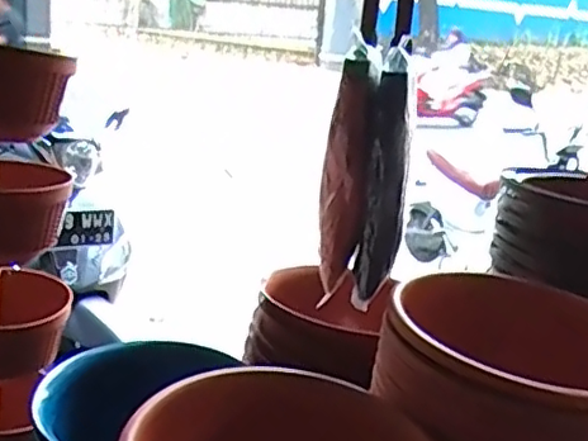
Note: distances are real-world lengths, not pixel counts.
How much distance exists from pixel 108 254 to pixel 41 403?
112.4 cm

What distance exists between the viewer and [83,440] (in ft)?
2.865

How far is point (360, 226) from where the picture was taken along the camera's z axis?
2.761 feet

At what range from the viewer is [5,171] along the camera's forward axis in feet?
3.473

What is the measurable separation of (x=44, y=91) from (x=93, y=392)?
0.396 meters

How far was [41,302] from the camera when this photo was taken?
1.089 metres

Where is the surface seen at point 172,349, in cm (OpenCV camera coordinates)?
(-17.2, 18.3, 101.7)

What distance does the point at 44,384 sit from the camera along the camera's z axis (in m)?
0.893

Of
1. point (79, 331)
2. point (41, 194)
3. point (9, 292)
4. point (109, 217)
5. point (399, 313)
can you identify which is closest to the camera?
point (399, 313)

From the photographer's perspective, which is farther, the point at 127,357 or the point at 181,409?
the point at 127,357

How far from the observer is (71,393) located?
0.920 meters

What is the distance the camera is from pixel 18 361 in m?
1.028

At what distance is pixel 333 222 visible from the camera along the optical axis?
839mm

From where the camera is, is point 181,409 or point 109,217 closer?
point 181,409

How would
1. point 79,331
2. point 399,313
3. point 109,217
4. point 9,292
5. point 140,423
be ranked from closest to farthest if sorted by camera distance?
1. point 140,423
2. point 399,313
3. point 9,292
4. point 79,331
5. point 109,217

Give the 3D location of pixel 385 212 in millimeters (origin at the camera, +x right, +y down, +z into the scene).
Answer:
(106, -10, 833)

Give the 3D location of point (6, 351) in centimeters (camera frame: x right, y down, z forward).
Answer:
(-40.5, 18.5, 100.0)

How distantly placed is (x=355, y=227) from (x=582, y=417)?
1.016 ft

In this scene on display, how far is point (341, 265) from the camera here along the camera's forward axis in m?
0.860

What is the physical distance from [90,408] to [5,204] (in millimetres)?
290

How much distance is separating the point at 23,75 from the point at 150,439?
0.477 m

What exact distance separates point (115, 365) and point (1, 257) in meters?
0.218

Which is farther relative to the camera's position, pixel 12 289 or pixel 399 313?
pixel 12 289
